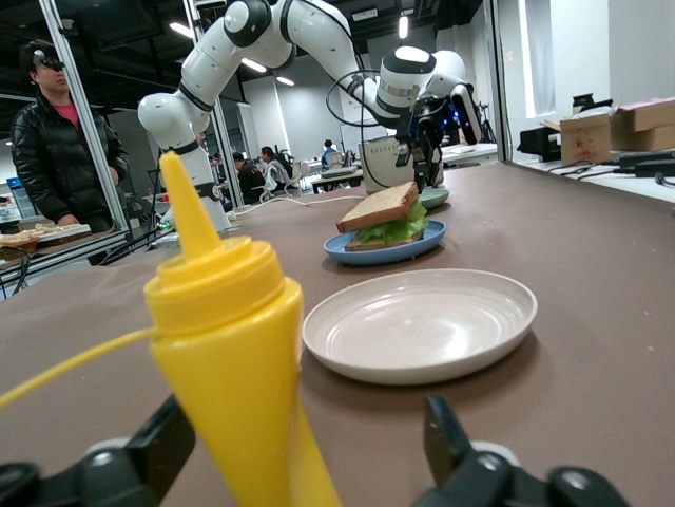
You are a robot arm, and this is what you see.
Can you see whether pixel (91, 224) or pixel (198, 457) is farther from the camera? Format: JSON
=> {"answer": "pixel (91, 224)"}
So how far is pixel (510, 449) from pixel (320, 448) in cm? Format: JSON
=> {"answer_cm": 10.8}
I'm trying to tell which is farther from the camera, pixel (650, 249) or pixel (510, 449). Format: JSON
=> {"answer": "pixel (650, 249)"}
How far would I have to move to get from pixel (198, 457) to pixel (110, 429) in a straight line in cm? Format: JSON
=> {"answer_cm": 9.8}
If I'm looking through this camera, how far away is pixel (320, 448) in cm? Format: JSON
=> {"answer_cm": 24.4}
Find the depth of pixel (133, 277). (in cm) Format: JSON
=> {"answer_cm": 82.1}
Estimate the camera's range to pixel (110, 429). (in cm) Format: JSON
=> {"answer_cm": 30.6}
